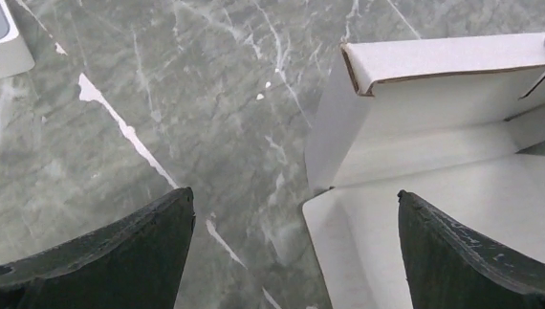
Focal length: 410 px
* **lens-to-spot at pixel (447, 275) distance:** 9.1 cm.
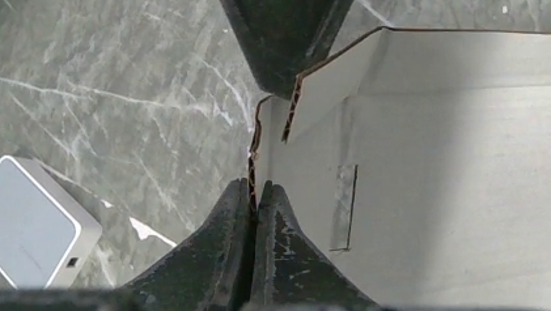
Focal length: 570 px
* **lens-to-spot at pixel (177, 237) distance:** 38.3 cm.
